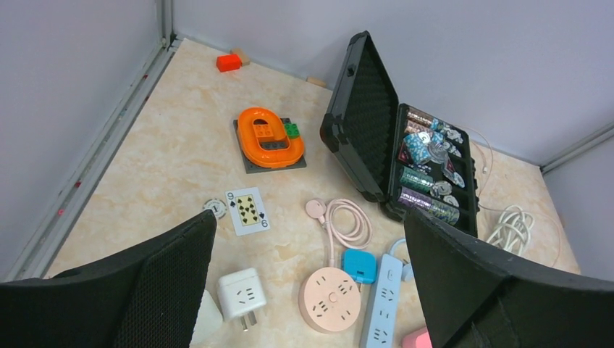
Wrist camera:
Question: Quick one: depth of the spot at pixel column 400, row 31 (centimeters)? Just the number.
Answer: 70.6

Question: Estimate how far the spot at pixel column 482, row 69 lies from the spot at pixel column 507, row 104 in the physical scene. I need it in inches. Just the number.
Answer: 5.9

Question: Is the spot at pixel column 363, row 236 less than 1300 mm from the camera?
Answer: Yes

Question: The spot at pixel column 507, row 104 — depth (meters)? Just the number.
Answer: 0.839

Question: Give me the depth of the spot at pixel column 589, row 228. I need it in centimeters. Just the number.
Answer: 86.5

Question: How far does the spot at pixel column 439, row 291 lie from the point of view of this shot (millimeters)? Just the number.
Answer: 108

